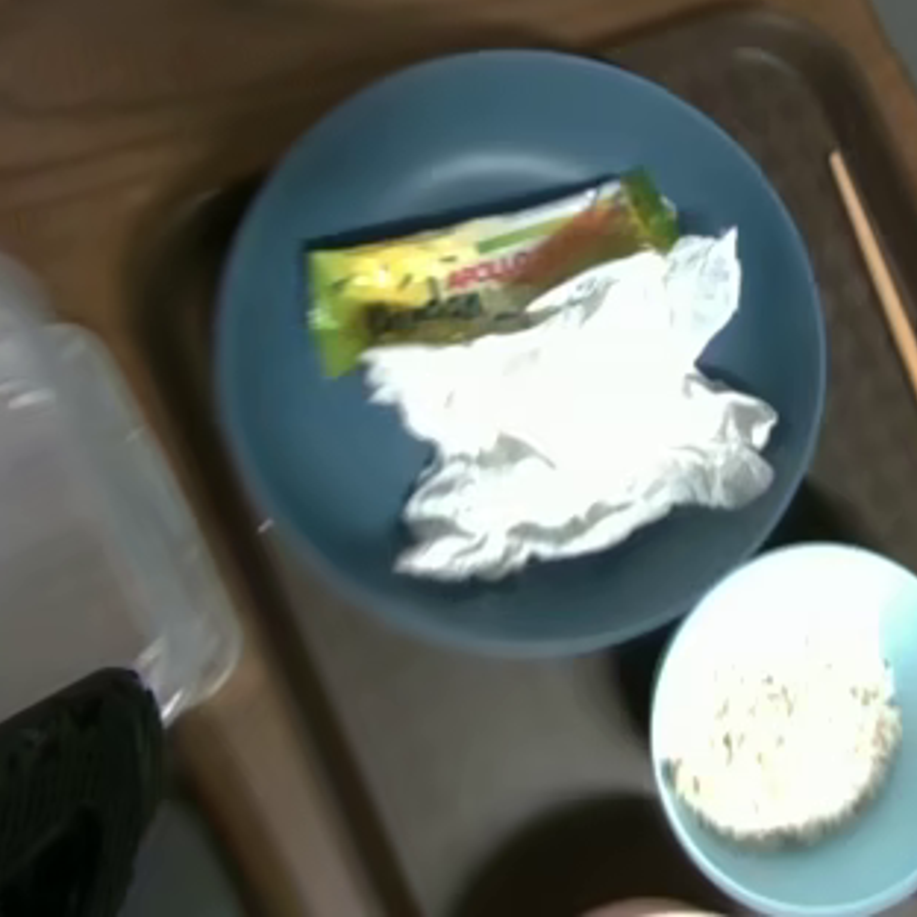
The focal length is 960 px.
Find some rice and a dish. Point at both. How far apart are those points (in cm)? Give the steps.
Rice: at (786, 739), depth ≈ 34.5 cm
Dish: at (498, 127), depth ≈ 34.9 cm
Offset in the image plane ≈ 24.6 cm
Depth offset = 34.9 - 34.5 = 0.4 cm
Total distance = √(offset in the image plane² + depth offset²) = √(24.6² + 0.4²) = 24.6 cm
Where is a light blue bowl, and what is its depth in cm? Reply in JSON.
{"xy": [812, 583], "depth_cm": 33.9}
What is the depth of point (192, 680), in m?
0.322
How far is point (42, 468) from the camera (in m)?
0.326
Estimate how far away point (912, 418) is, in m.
0.390
